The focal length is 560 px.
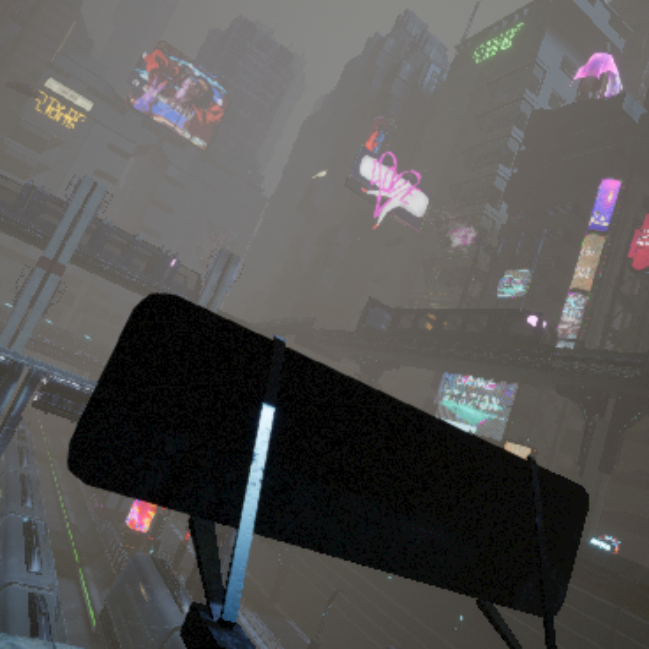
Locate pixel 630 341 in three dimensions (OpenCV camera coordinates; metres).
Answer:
(23.98, 1.15, 44.82)

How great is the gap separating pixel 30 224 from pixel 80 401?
26.4 metres

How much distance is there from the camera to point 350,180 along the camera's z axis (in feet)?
252

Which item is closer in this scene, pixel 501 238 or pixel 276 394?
pixel 276 394

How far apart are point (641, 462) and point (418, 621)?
18.5m

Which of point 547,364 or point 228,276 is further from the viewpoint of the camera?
point 228,276

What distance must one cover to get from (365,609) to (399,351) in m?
20.5

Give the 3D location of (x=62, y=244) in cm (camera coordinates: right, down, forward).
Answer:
(-2276, -711, 4830)

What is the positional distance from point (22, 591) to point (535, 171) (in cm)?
5797

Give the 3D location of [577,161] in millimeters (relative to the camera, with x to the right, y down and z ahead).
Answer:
(25215, -16443, 55815)

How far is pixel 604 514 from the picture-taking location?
41734mm

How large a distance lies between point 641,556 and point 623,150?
123ft

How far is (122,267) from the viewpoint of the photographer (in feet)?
171

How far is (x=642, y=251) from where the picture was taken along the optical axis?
43884mm

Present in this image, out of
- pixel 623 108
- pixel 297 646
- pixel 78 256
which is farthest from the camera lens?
pixel 623 108

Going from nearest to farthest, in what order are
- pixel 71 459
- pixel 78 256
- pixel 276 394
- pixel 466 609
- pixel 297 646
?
pixel 71 459 → pixel 276 394 → pixel 466 609 → pixel 297 646 → pixel 78 256

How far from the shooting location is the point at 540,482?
8764 millimetres

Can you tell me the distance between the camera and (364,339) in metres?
55.1

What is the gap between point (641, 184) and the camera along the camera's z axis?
55.5 metres

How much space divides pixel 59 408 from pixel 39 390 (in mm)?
1760

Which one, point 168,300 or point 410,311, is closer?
point 168,300

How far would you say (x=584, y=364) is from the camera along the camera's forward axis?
3436 centimetres

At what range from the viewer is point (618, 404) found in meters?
34.8
